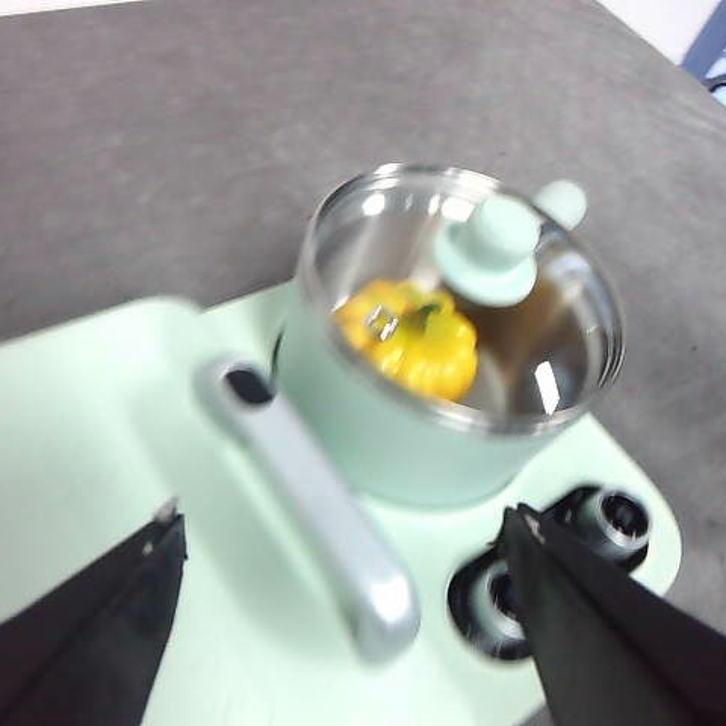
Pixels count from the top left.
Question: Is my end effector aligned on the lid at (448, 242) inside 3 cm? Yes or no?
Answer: No

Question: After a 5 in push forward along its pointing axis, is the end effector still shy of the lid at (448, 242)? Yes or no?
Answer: Yes

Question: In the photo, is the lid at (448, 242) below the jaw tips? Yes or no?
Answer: No

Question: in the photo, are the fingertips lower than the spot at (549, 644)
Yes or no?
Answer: No

